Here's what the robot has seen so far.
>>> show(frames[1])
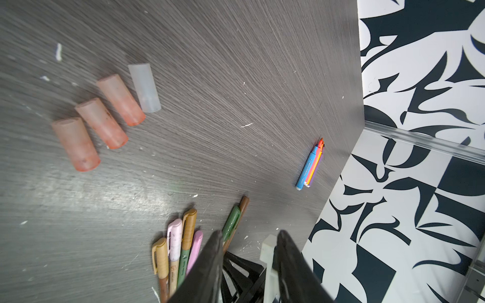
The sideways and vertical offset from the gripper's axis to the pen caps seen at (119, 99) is 3.9 inches to the left and 2.3 inches up.
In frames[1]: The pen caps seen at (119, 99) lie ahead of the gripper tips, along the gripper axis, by 2.7 inches.
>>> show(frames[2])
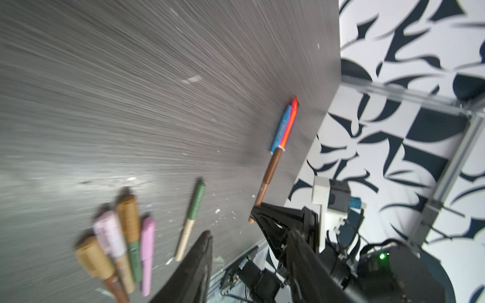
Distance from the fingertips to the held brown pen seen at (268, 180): 6.6 inches.
